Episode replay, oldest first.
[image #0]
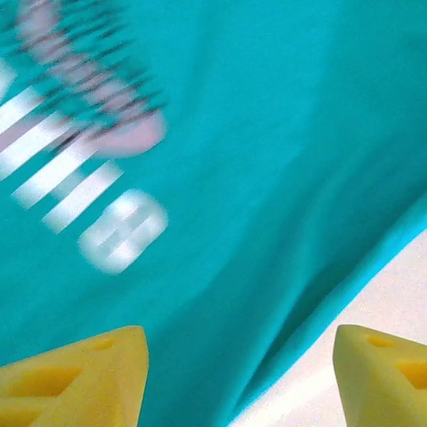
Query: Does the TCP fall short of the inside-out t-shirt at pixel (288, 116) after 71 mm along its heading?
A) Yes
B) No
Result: A
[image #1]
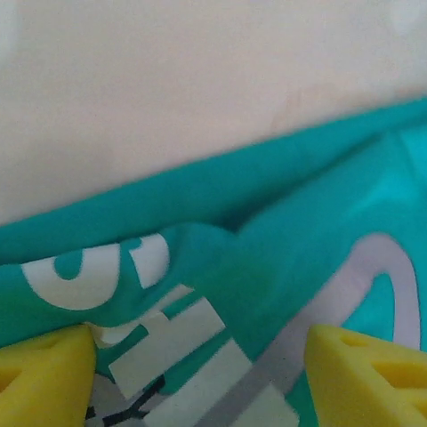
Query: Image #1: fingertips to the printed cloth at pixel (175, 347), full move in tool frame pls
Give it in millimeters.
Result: 6 mm to the left / 2 mm down / 0 mm forward
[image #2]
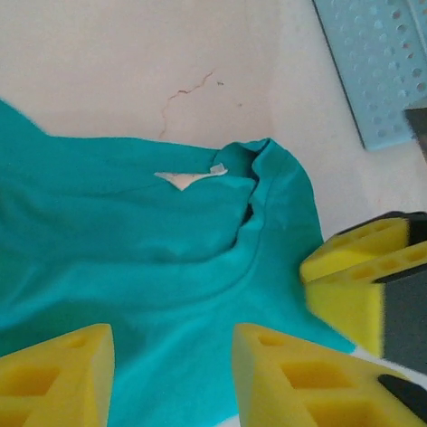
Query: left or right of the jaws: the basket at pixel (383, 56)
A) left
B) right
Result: B
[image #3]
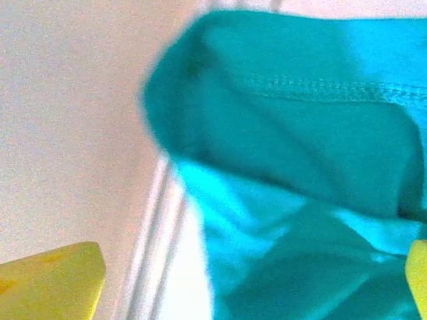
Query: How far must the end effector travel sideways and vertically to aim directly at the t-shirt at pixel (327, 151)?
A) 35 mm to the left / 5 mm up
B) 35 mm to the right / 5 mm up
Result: B
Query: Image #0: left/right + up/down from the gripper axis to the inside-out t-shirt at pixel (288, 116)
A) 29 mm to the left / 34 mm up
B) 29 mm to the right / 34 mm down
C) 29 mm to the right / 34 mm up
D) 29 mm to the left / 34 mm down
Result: C
